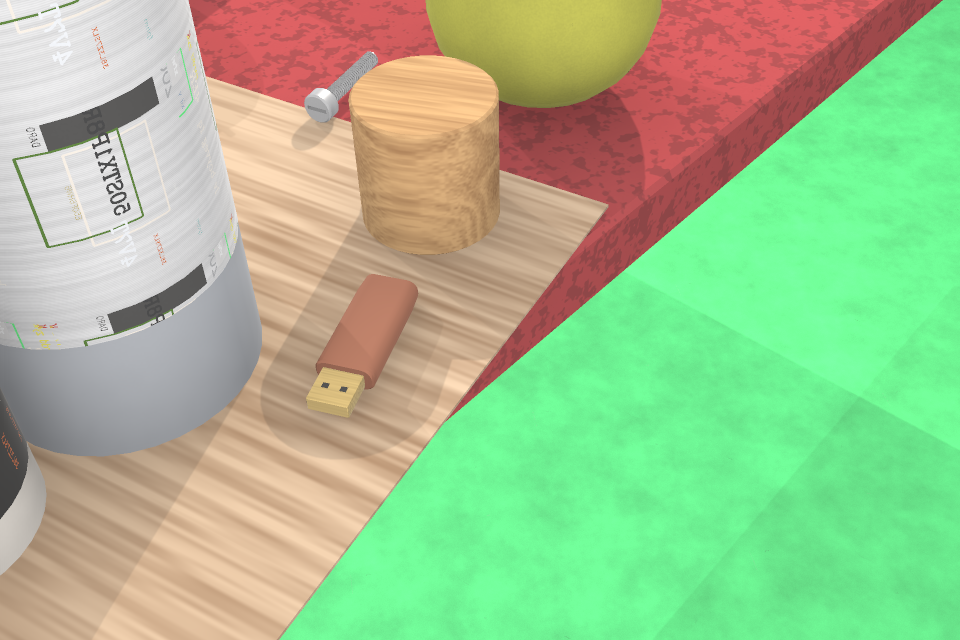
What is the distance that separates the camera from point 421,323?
31.5 cm

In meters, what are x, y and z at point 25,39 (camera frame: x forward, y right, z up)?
(0.203, -0.085, 0.052)

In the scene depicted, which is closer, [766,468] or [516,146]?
[516,146]

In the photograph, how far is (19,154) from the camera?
0.217 meters

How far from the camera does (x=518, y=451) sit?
1.280 metres

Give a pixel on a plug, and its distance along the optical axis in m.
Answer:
(361, 343), 0.298 m

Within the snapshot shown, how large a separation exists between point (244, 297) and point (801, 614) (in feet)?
3.179

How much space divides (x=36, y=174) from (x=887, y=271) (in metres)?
1.430

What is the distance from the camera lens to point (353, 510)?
0.268 m

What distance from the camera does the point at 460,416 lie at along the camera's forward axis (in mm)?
1321

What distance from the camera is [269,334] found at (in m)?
0.313

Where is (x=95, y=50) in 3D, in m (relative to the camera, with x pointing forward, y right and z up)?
(0.212, -0.075, 0.053)

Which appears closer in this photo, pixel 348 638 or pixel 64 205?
pixel 64 205

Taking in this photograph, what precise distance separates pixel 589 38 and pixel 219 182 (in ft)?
0.468

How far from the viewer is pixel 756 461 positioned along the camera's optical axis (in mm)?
1262

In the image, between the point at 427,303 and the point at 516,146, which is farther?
the point at 516,146

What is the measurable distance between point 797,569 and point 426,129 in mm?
975

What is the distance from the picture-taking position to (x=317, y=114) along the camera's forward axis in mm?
388
